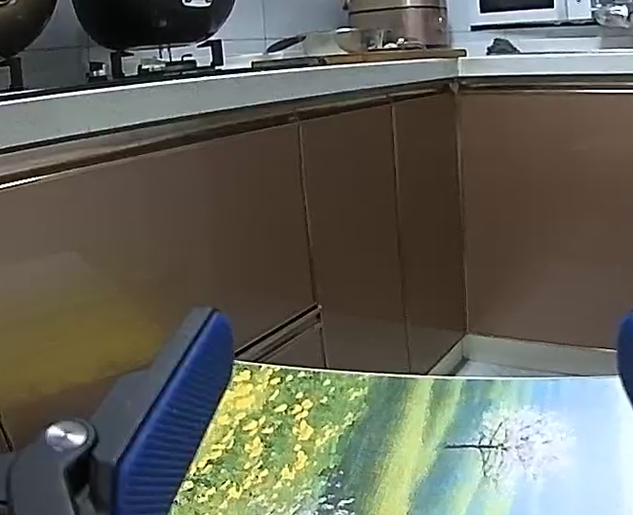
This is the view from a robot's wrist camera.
For point column 53, row 8 and point column 545, row 170, which is farther from the camera?
Point column 545, row 170.
is the camera less than 0.7 m away from point column 537, row 306
No.
What is the distance between the camera and point column 523, row 129? Report lengths in m.
1.31 m.
